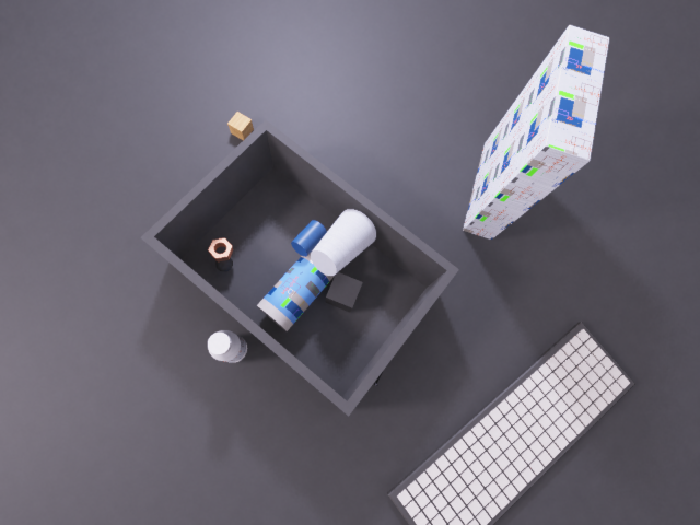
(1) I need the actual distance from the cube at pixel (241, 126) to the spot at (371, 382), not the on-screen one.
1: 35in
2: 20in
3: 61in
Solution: 2
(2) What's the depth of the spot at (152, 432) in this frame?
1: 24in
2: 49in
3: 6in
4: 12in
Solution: 1
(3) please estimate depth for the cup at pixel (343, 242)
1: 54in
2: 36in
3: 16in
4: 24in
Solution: 4
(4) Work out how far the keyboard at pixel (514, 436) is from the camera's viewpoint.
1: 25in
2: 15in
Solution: 1
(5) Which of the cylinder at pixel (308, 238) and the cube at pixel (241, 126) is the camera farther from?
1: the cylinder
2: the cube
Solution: 2
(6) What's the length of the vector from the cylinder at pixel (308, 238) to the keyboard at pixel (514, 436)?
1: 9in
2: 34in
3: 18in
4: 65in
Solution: 3
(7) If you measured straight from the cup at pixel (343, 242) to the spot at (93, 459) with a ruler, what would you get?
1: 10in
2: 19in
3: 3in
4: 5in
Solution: 2
